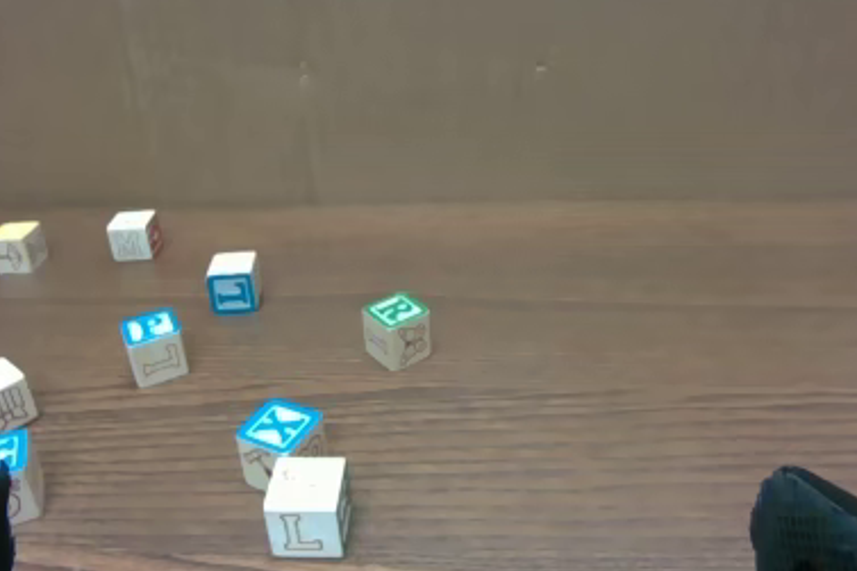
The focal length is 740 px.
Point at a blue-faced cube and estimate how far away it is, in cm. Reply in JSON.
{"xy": [280, 431], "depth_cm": 33.7}
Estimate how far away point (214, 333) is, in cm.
47.3
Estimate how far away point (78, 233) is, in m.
0.632
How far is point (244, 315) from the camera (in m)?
0.491
